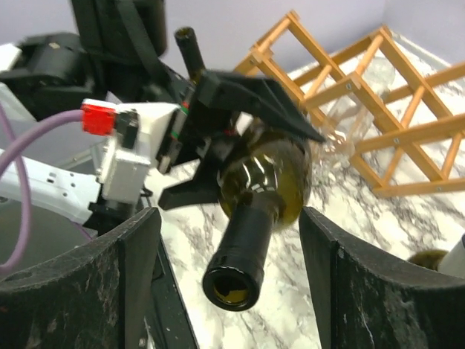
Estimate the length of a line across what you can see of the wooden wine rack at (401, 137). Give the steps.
True size ≈ 23.4 cm
Edges: (378, 195), (401, 51)
Apparent size = √((401 - 378)² + (195 - 51)²) = 146 px
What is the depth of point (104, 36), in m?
0.26
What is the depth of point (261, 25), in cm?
74.0
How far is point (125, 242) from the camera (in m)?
0.10
